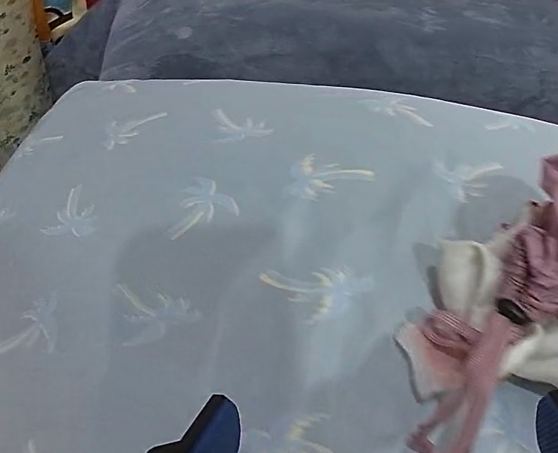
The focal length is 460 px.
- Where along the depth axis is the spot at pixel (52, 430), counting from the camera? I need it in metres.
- Around 0.193 m.
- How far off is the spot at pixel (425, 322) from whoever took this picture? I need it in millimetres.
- Around 210 mm.
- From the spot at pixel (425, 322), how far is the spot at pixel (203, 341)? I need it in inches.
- Around 4.3 in.
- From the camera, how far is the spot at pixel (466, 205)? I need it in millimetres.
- Around 270 mm.
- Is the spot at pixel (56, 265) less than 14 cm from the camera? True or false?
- False.
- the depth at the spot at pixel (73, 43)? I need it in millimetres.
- Around 688 mm.
